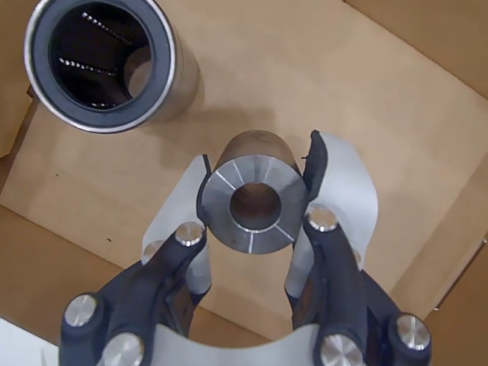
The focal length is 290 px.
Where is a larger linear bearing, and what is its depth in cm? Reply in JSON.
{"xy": [100, 55], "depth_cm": 12.9}
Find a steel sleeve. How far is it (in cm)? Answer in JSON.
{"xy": [255, 205], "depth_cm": 10.8}
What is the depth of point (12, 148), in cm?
16.6
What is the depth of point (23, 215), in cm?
17.3
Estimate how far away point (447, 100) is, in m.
0.162
